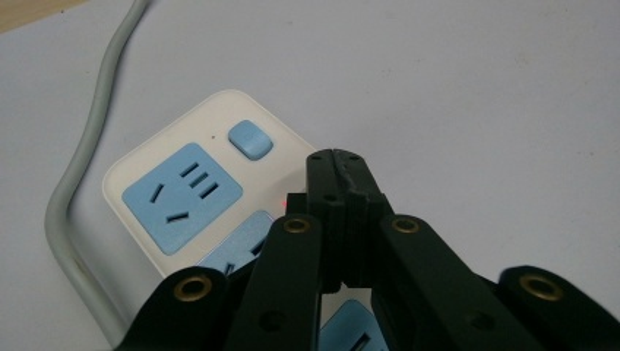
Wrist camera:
Q1. Is the left half of the image free of the power strip?
A1. no

Q2. Sweeping a ruler's edge top-to-bottom across the picture, which object does it meet first, the blue switch or the power strip?
A2. the blue switch

Q3. If the two vertical halves of the frame changed places, would the power strip be found to the left of the centre line?
A3. no

